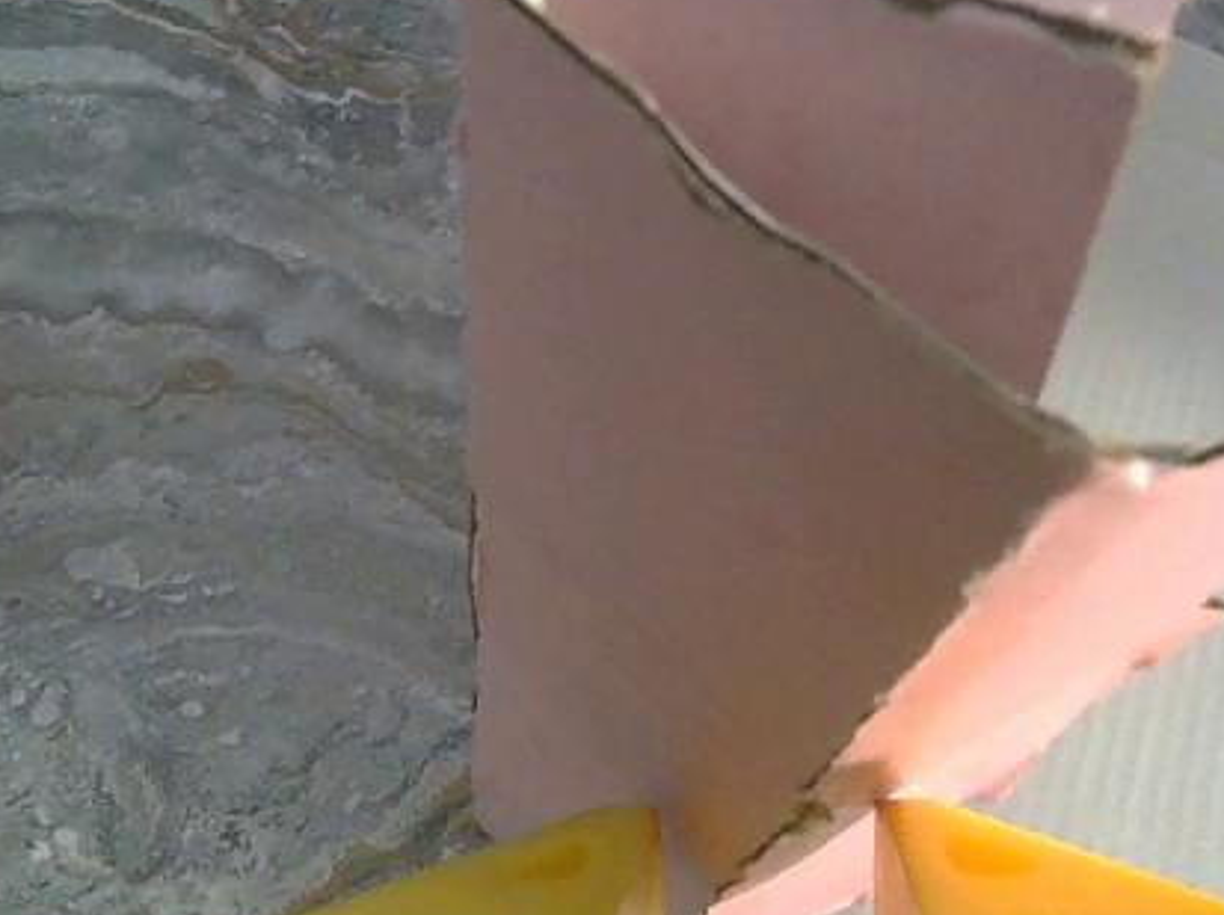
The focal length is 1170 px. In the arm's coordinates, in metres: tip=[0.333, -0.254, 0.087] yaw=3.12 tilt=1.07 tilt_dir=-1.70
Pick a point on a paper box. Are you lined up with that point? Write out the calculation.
Paper box: pixel (715, 356)
Where the gripper would land, going straight down: (762, 868)
Offset right in the image ≈ -0.012 m
Offset up in the image ≈ 0.010 m
Image right, in the arm's axes = (cos(yaw), sin(yaw)) = (cos(3.12), sin(3.12)) = (-1.000, 0.022)
Image up, in the arm's axes = (-sin(yaw), cos(yaw)) = (-0.022, -1.000)
Move = offset right × image right + offset up × image up = -0.012 × (-1.000, 0.022) + 0.010 × (-0.022, -1.000) = (0.012, -0.010) m
Target = tip + move = (0.333, -0.254) + (0.012, -0.010) = (0.345, -0.264) m
Length of the move = √(0.012² + (-0.010)²) = 0.016 m
Lined up (within 0.02 m)? 0.016 < 0.02, so yes
